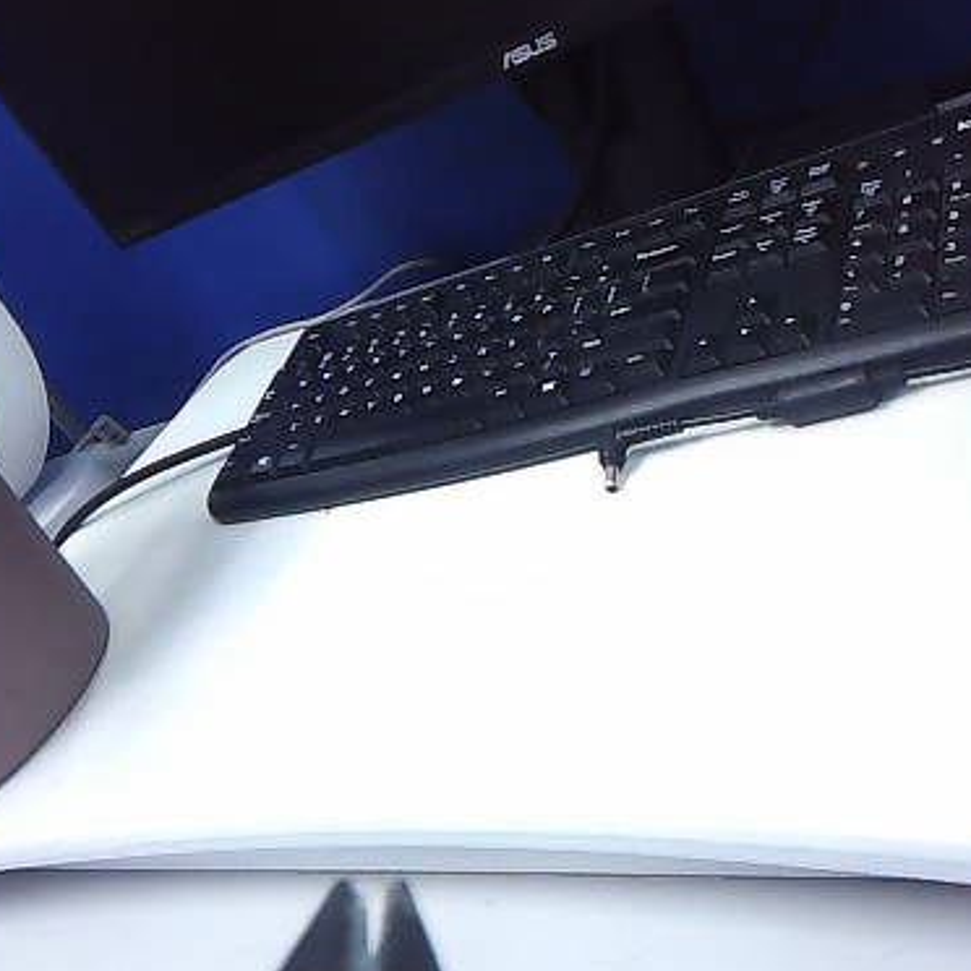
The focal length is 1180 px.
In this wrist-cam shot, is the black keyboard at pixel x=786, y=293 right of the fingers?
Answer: Yes
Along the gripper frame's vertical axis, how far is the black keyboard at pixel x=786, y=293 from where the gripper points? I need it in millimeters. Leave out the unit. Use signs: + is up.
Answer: -120
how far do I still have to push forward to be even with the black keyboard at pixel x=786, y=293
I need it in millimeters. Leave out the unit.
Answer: 378
